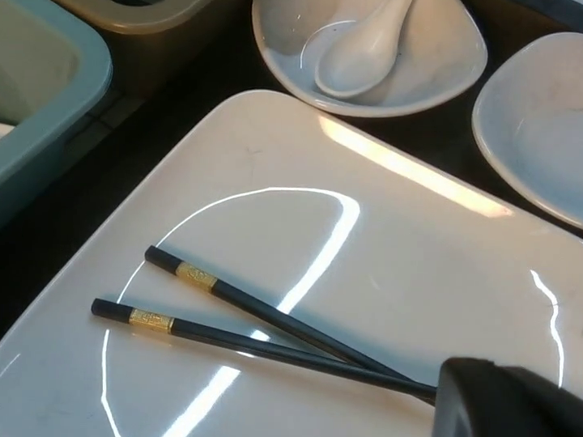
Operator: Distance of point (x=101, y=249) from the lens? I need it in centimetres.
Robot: 34 centimetres.
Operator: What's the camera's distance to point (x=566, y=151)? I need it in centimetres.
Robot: 42 centimetres.
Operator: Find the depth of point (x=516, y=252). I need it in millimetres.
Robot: 370 millimetres.
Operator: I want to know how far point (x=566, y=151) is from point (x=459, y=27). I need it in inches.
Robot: 4 inches.
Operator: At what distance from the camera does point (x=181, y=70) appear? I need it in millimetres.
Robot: 412 millimetres.
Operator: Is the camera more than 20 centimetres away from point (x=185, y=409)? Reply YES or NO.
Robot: YES.
